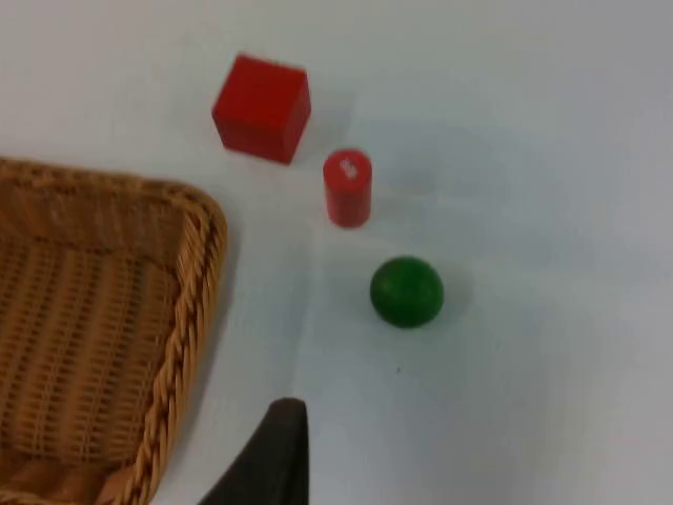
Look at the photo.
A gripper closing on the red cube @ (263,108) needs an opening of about 2.5 inches.
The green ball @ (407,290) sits 14.5 inches from the camera.
